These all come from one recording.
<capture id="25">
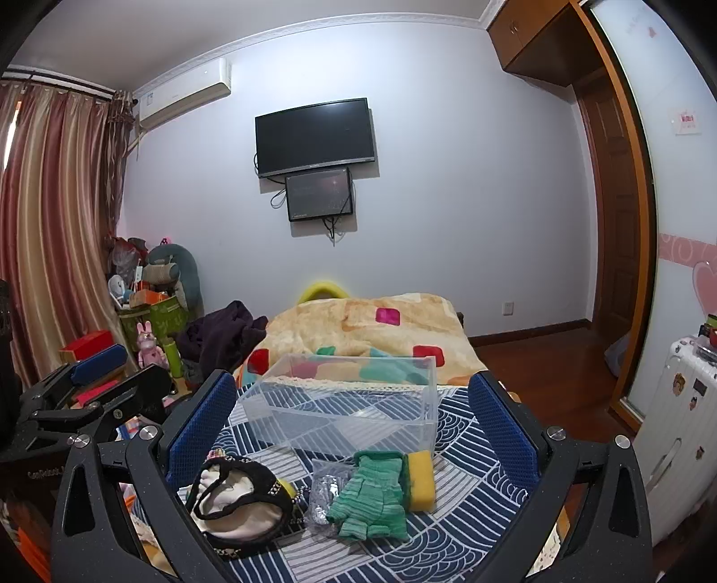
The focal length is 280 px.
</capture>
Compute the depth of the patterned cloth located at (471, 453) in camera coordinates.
0.9 feet or so.
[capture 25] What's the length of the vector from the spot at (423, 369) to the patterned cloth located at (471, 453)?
roughly 0.5 feet
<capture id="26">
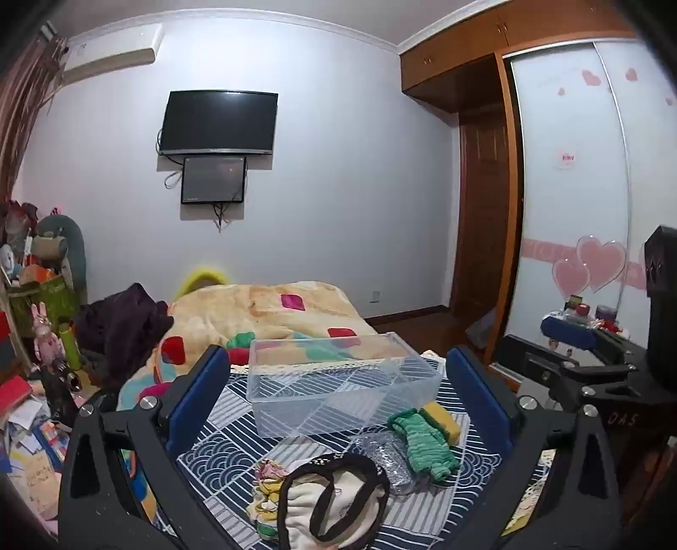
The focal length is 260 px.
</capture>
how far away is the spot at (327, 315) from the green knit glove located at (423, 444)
Looks like 2.3 feet.
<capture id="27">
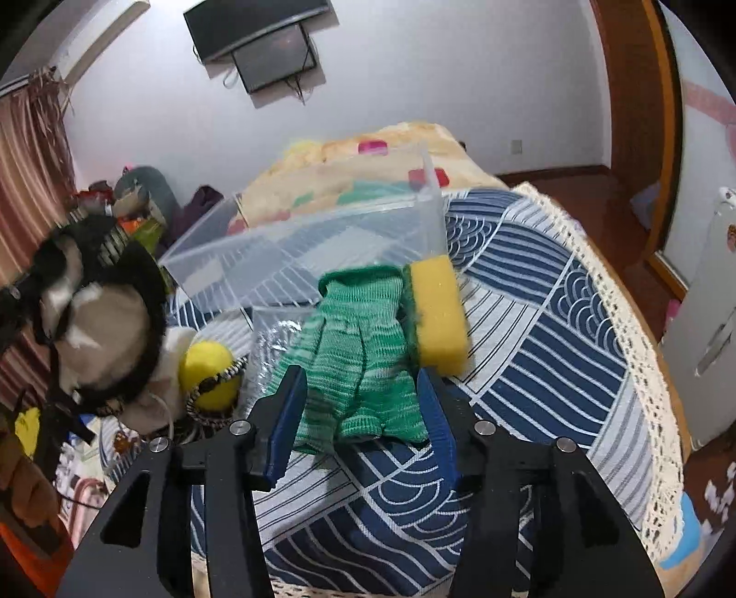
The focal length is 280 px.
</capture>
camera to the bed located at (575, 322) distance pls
Close to 0.5 feet.
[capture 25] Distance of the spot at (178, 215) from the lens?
I'd say 5.6 feet.
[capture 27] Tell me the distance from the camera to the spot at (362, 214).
Estimated at 0.5 feet.
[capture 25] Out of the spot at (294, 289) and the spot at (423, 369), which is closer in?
The nearer one is the spot at (423, 369).
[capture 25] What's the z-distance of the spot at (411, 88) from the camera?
Approximately 4.6 feet.
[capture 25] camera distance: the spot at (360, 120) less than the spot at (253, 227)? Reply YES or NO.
YES
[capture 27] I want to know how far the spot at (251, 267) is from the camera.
About 0.7 feet.
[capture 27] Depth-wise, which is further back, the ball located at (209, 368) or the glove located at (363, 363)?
That would be the ball.
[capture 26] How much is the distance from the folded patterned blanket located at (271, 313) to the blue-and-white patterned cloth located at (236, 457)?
About 2.0 feet, straight-line.
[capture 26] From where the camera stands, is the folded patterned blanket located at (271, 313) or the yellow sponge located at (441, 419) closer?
The yellow sponge is closer to the camera.
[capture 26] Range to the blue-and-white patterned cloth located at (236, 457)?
That's 0.8 feet.
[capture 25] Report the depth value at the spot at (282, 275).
5.9 feet or so.
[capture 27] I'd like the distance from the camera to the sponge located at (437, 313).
I'd estimate 0.5 feet.
